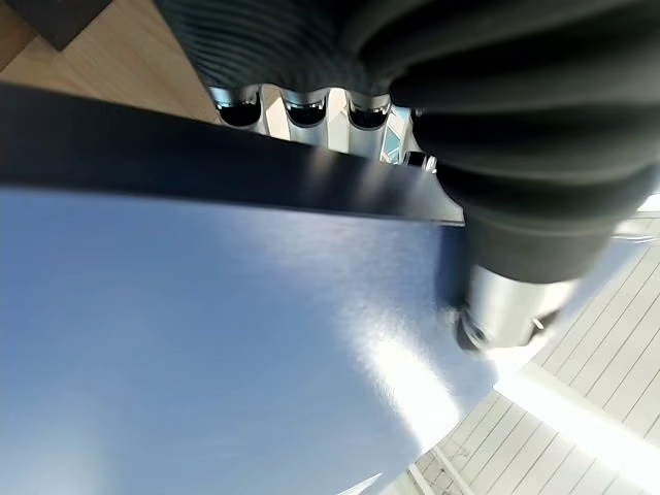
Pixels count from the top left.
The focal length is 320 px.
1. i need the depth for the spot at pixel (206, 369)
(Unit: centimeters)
Roughly 7.8 centimeters from the viewpoint.
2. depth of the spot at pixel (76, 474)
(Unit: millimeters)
Estimated at 82 millimeters.
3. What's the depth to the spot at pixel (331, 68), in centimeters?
I'd estimate 7.4 centimeters.
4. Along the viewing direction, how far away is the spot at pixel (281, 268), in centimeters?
I'd estimate 7.0 centimeters.
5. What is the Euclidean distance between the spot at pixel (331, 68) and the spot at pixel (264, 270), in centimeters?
4.9 centimeters or so.
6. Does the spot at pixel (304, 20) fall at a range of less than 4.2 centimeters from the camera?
No
